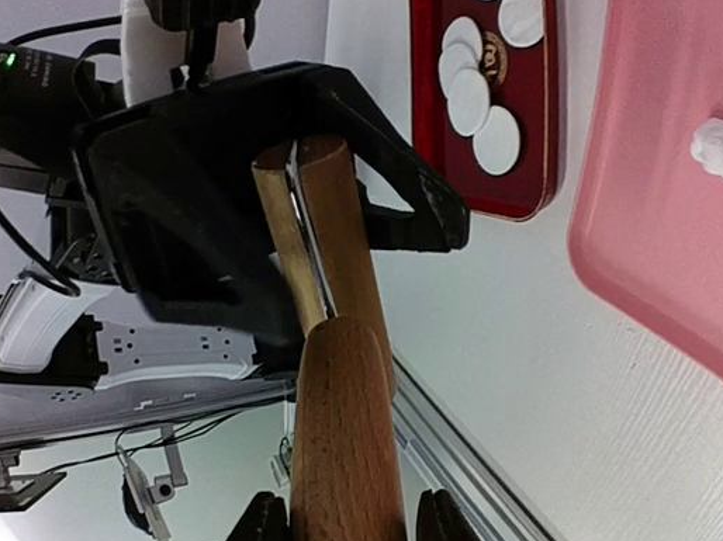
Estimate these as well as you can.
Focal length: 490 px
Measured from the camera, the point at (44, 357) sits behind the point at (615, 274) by 72 mm.
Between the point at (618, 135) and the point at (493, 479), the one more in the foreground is the point at (618, 135).
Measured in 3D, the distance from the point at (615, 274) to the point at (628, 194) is 53 mm.
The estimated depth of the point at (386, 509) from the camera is 88 mm.
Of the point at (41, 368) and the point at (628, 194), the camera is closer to the point at (628, 194).
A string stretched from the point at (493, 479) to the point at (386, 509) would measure 387 mm.
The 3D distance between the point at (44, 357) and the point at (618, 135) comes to 475 mm.
